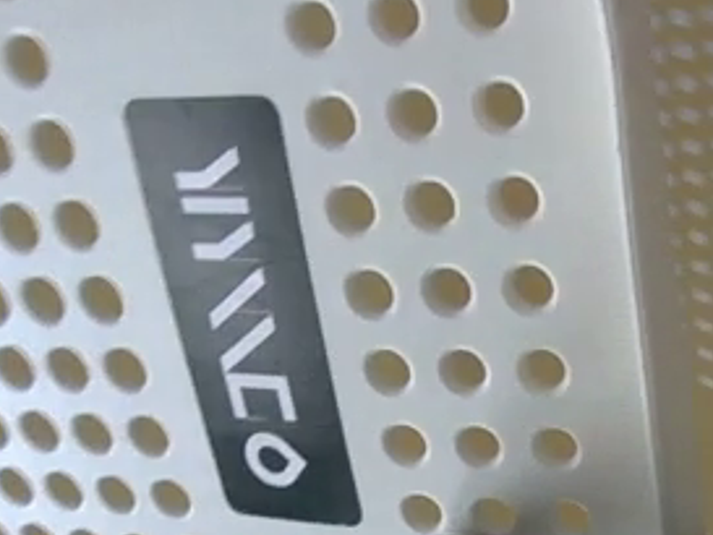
Input: Which sits closer to the camera, the surface at <521, 246> or the surface at <105, 317>, in this frame?
Output: Between the surface at <521, 246> and the surface at <105, 317>, the lens is nearest to the surface at <521, 246>.
Input: Which sits closer to the camera, the surface at <575, 30> or the perforated wall located at <134, 173>, in this frame?
Output: Between the surface at <575, 30> and the perforated wall located at <134, 173>, the lens is nearest to the surface at <575, 30>.
Input: Which sits closer to the camera, the surface at <581, 379> or the surface at <43, 183>, in this frame?
Output: Between the surface at <581, 379> and the surface at <43, 183>, the lens is nearest to the surface at <581, 379>.
Input: Estimate the camera's range to the surface at <403, 520>.
Output: The depth of the surface at <403, 520> is 5.9 in.
Input: How far does the camera sit from the surface at <447, 210>?
Output: Along the camera's viewing axis, the surface at <447, 210> is 5.2 in out.
Input: distance from the perforated wall located at <134, 173> to the surface at <575, 30>?
Output: The 3D distance between the perforated wall located at <134, 173> and the surface at <575, 30> comes to 2.4 in.
Input: Not the pixel distance, the real one: how far is the surface at <43, 183> from the surface at <521, 246>?
Output: From the surface at <43, 183> to the surface at <521, 246> it is 2.6 in.
